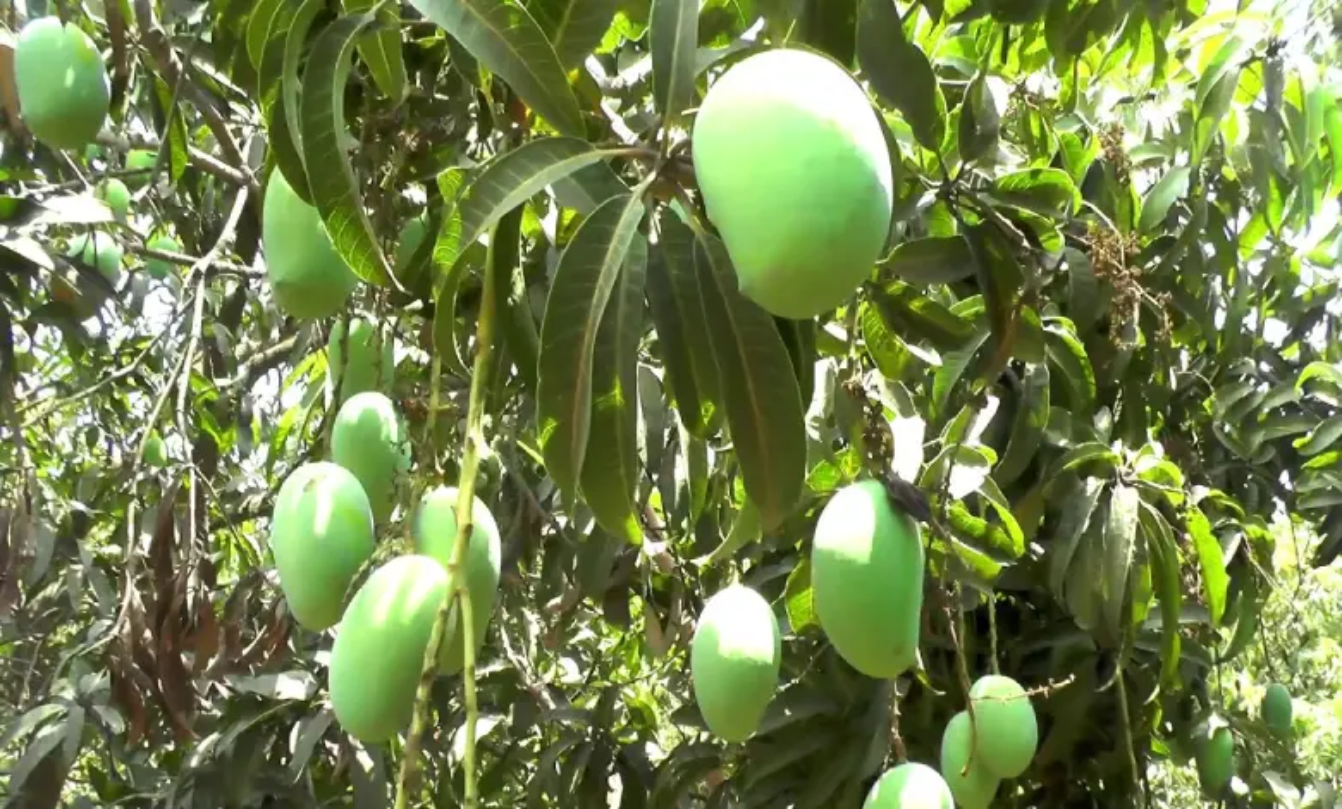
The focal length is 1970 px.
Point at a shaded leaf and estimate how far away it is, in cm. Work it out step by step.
Position in the image: (578, 333)
Opposite edges: (554, 481), (606, 202)
Apparent span = sqrt((606 - 554)**2 + (481 - 202)**2) = 284 px
Actual span ~ 12.9 cm
Depth = focal length * actual span / apparent span = 1970 * 12.9 / 284 = 89.5 cm
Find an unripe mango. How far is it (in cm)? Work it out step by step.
Position in the image: (794, 179)
Opposite edges: (769, 52), (818, 314)
Apparent span = sqrt((818 - 769)**2 + (314 - 52)**2) = 267 px
Actual span ~ 10.9 cm
Depth = focal length * actual span / apparent span = 1970 * 10.9 / 267 = 80.4 cm
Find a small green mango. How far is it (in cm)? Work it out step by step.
Position in the image: (867, 580)
Opposite edges: (857, 482), (881, 677)
Apparent span = sqrt((881 - 857)**2 + (677 - 482)**2) = 196 px
Actual span ~ 10.6 cm
Depth = focal length * actual span / apparent span = 1970 * 10.6 / 196 = 106.5 cm
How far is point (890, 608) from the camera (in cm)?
105.5
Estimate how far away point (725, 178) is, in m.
0.820
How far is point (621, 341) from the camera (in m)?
0.943
